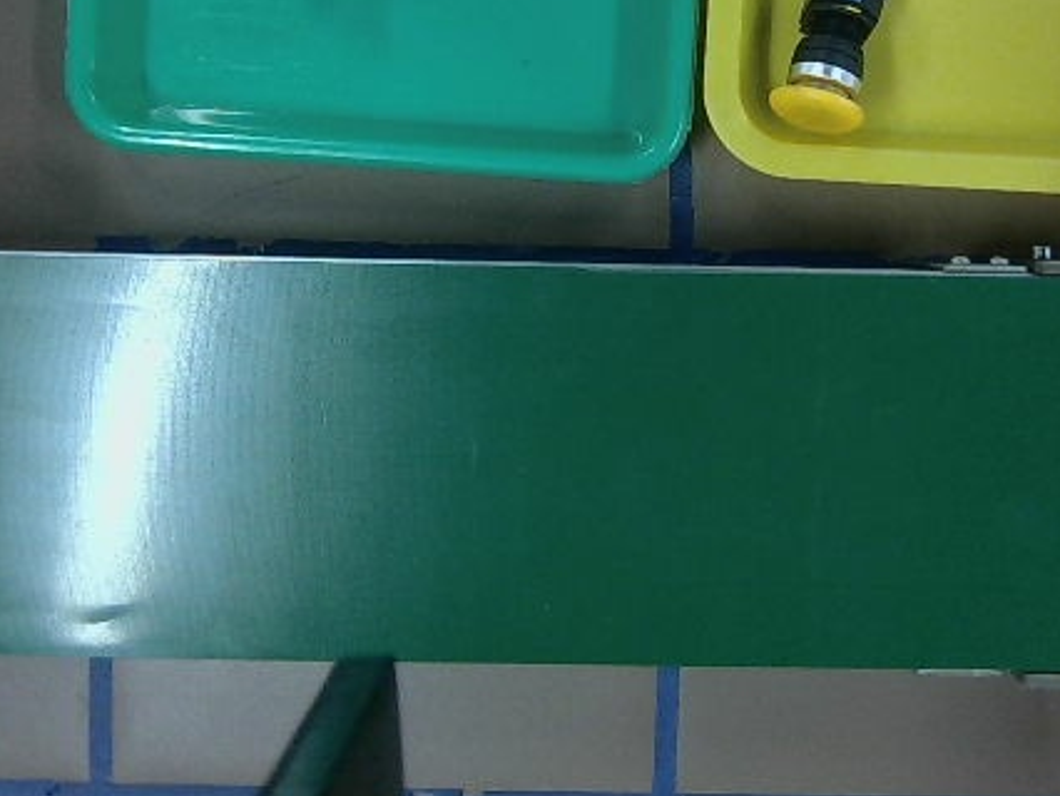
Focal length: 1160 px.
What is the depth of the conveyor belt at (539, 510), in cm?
43.7
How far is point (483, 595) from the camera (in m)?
0.43
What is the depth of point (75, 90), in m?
0.46
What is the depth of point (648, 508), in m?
0.43
